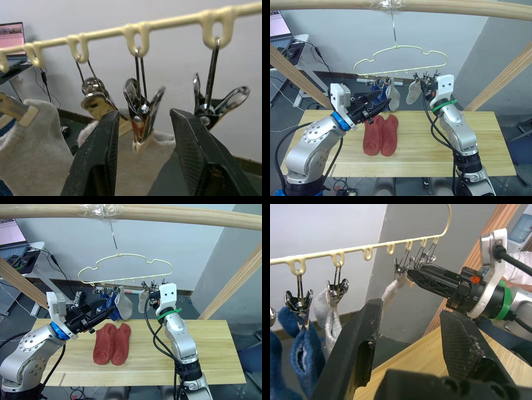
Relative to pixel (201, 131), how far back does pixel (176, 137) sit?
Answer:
26mm.
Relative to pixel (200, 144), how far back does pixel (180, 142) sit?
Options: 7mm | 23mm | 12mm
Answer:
23mm
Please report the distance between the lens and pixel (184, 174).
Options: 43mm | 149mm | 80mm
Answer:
80mm
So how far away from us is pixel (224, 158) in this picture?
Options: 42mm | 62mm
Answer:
62mm
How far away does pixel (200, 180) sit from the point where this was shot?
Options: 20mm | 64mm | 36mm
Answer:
64mm
